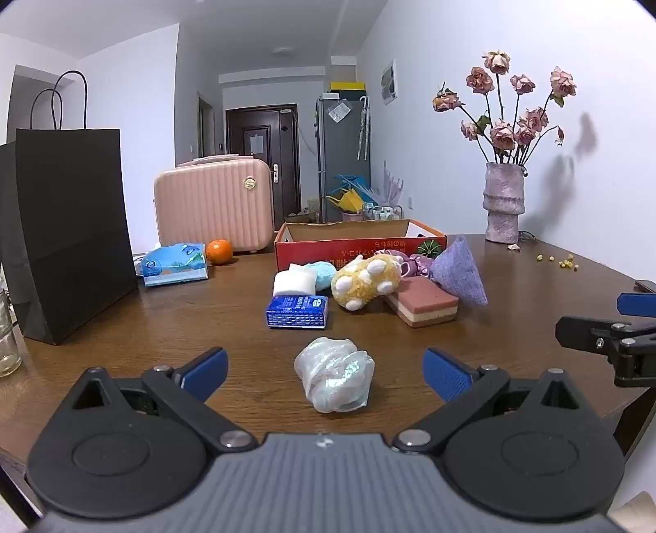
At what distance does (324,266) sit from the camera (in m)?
0.510

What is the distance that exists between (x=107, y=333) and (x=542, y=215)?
3.992ft

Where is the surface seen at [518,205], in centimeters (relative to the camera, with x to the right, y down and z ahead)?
(56.4, -20.3, 76.1)

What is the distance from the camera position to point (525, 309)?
40.4 cm

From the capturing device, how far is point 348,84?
3030 millimetres

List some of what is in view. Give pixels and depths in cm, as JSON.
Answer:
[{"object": "blue wipes pack", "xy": [174, 263], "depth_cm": 54.9}, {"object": "black paper bag", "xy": [70, 234], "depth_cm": 35.9}, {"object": "white foam block", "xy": [294, 282], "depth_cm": 42.3}, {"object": "purple fabric pouch", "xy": [459, 273], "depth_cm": 36.7}, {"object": "red cardboard box", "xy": [361, 242], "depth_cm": 55.3}, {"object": "orange", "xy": [219, 251], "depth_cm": 67.0}]

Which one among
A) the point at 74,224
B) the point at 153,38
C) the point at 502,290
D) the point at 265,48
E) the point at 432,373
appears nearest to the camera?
the point at 432,373

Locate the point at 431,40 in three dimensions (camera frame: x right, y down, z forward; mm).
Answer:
(639, -1420, 1383)

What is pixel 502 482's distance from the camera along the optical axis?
0.039 meters

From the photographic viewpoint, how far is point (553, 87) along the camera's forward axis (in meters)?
0.523

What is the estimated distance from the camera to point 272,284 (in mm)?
549

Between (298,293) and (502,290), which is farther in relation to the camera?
(502,290)

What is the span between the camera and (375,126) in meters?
2.845

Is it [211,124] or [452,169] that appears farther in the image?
[211,124]

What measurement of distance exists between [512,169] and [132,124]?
318.4 centimetres

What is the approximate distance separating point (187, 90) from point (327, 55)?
6.674 feet

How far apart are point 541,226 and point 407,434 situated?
43.63 inches

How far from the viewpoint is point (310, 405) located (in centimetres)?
25.3
